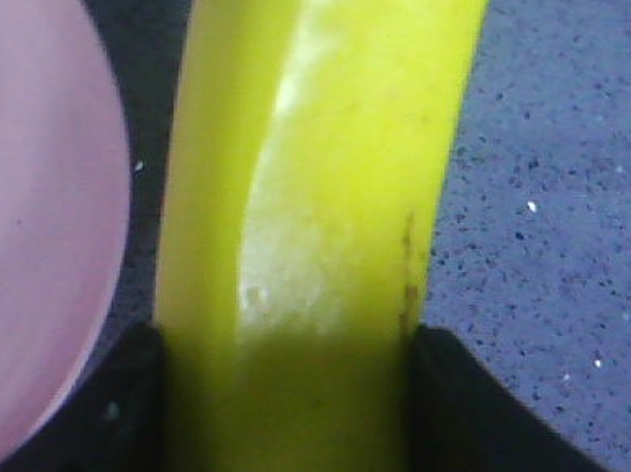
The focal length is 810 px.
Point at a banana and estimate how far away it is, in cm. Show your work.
Pixel: (328, 167)
Endpoints: (166, 207), (430, 242)
Apparent span = sqrt((430 - 166)^2 + (242 - 207)^2) = 266 px
True span: about 4.0 cm
Depth = focal length * true span / apparent span = 810 * 4.0 / 266 = 12.2 cm
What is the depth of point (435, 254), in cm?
26.8
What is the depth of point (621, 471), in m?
0.284
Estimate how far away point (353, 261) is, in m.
0.112
